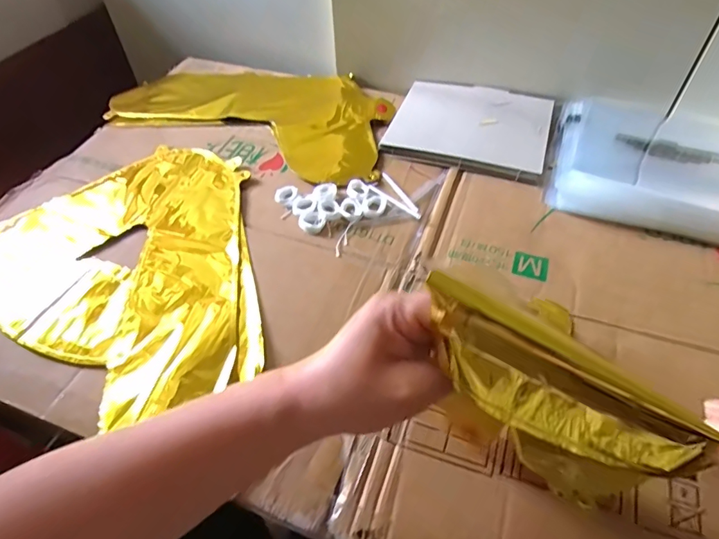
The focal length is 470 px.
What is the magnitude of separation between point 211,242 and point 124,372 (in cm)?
15.8

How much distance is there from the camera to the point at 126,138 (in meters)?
0.647

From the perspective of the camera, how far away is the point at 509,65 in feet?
2.301

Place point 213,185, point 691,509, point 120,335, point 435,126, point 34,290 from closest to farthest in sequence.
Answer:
point 691,509, point 120,335, point 34,290, point 213,185, point 435,126

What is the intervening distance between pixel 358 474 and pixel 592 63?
652mm

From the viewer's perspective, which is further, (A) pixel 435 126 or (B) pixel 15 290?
(A) pixel 435 126

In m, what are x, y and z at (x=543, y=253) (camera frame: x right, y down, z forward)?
(0.190, -0.016, 0.489)

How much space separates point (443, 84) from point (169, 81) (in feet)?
1.362

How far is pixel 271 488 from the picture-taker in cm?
34.5

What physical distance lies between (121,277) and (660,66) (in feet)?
2.430

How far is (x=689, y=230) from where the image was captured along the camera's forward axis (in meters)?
0.500

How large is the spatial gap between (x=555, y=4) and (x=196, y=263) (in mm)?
586

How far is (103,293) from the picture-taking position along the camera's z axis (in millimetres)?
455

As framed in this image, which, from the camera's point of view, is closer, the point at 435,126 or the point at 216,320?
the point at 216,320

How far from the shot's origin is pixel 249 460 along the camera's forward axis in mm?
262

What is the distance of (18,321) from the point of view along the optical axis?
1.420 feet

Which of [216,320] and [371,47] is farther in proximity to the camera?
[371,47]

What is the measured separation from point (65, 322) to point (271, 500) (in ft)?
0.845

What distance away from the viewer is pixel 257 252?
1.623 ft

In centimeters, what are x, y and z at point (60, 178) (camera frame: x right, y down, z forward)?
(-36.1, -10.9, 57.4)

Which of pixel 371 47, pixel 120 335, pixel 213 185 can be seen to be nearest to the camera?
pixel 120 335

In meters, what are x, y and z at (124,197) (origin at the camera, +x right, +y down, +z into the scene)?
(-0.271, -0.082, 0.548)

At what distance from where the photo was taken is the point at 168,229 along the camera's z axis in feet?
1.688
